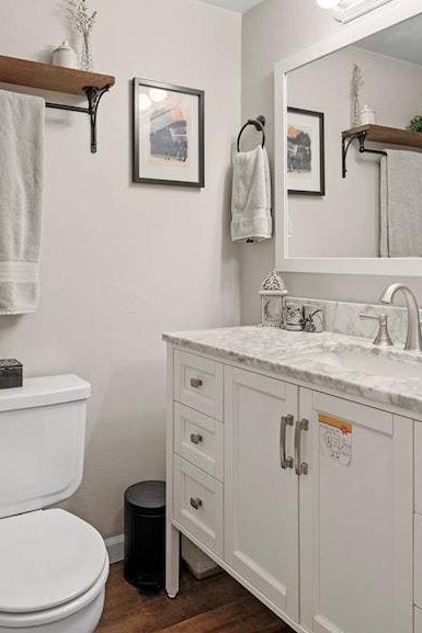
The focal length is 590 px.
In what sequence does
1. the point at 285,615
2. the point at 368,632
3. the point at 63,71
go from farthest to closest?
the point at 63,71 → the point at 285,615 → the point at 368,632

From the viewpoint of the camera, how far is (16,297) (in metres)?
2.04

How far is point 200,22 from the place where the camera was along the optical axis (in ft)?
8.13

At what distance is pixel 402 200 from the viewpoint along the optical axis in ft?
6.11

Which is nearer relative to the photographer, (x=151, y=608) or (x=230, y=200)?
(x=151, y=608)

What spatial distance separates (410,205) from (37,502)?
1539mm

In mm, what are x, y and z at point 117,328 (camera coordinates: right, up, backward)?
(-375, -41, -2407)

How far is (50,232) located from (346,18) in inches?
52.8

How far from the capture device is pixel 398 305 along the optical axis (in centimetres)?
192

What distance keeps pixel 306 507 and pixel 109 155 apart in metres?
1.50

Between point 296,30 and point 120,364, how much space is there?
154 cm

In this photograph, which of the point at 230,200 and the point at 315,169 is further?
the point at 230,200

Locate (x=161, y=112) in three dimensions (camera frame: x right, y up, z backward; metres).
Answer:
(-0.21, 0.87, -2.41)

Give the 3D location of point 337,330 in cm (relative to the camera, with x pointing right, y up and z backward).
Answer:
(47, -5, -219)

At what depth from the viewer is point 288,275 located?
7.99ft

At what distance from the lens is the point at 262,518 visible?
1.74m

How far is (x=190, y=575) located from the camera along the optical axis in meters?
2.36

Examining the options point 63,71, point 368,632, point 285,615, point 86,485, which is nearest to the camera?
point 368,632

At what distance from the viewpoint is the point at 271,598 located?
1725mm

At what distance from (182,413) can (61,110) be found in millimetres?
1218

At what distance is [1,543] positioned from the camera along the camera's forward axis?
1.70m

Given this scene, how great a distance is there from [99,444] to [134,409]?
0.63ft

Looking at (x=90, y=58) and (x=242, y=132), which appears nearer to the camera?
(x=90, y=58)
